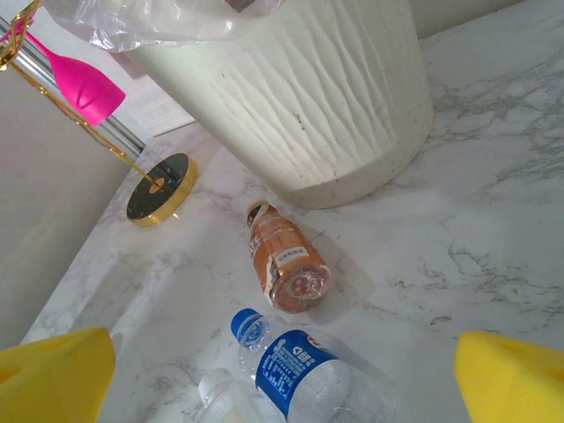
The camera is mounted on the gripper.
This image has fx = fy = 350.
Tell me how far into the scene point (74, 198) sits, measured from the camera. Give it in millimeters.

771 mm

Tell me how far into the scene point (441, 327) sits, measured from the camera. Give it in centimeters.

25.2 cm

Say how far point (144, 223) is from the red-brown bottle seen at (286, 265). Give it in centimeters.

38.0 cm

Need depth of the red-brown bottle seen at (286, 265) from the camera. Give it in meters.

0.284 m

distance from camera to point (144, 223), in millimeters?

581 mm

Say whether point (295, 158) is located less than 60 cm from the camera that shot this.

yes

